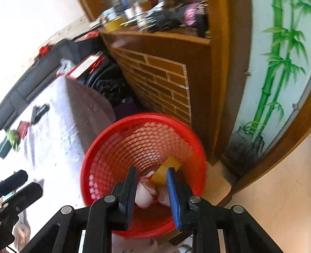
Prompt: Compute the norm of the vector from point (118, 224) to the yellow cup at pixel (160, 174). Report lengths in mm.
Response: 249 mm.

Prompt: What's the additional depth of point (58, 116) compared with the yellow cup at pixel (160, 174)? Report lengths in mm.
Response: 111 mm.

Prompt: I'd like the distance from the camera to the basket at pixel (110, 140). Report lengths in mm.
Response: 274 mm.

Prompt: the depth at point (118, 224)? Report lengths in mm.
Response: 62 mm.

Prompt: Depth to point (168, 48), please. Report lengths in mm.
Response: 420 mm.

